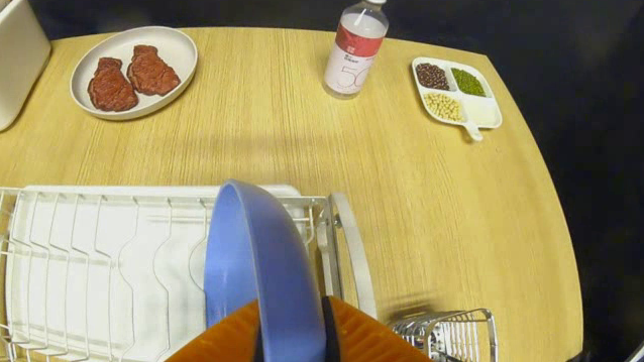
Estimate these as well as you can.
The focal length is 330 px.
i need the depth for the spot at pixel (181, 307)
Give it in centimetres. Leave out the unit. 28.9
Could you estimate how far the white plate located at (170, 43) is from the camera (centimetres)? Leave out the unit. 42.8
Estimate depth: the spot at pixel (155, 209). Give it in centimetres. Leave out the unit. 32.5
